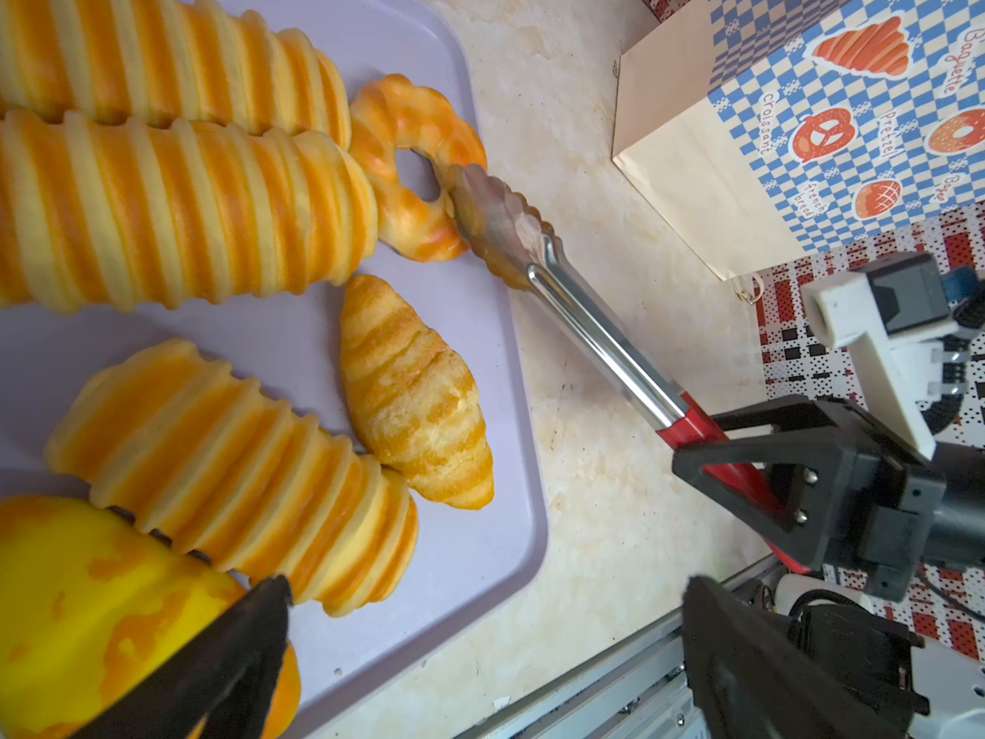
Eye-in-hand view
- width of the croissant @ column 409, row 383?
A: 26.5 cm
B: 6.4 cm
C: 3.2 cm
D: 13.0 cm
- B: 6.4 cm
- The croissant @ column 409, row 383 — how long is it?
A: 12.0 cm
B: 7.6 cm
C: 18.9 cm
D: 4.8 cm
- A: 12.0 cm
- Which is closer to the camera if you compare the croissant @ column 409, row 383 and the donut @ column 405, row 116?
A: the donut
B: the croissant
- B: the croissant
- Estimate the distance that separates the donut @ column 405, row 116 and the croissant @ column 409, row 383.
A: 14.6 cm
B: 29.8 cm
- A: 14.6 cm
